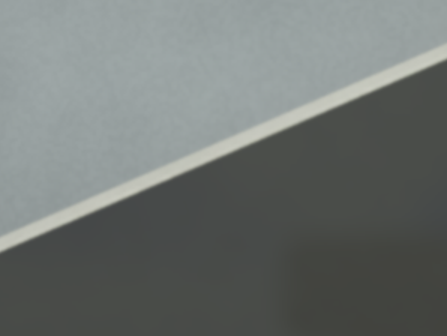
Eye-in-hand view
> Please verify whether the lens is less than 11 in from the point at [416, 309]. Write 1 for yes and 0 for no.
1
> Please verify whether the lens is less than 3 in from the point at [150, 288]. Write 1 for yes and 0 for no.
0
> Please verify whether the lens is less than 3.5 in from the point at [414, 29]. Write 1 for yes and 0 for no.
0
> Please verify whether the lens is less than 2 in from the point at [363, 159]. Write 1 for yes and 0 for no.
0
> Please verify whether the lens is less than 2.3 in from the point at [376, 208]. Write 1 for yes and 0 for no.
0
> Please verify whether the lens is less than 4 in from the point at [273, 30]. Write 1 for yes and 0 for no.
0
